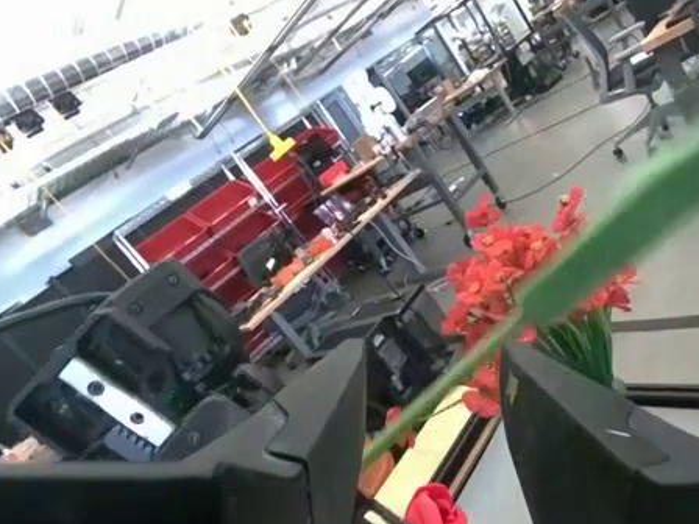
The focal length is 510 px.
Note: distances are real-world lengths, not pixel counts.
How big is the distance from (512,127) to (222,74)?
9.712 ft

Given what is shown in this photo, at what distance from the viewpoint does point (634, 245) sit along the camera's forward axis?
0.102 m

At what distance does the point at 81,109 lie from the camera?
3.854 metres

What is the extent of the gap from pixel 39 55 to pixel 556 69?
4470mm

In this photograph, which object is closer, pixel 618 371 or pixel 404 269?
pixel 618 371

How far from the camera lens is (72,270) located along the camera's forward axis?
3806 millimetres

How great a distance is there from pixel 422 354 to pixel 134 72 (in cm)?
325.6

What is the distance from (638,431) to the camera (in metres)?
0.063

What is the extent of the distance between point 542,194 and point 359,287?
1.670m

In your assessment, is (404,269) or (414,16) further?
(414,16)

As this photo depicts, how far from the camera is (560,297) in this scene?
11.4 centimetres

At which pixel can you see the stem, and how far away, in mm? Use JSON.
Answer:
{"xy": [637, 198], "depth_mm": 98}

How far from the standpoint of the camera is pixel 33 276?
3.894m

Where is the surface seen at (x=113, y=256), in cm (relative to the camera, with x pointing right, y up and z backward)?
(-174.1, 3.8, -387.3)

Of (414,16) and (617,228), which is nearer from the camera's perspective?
(617,228)

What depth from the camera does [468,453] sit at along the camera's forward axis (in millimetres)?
671

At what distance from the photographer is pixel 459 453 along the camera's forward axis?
68.7 centimetres

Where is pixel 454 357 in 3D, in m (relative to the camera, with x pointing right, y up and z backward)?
(0.524, -0.475, -2.451)
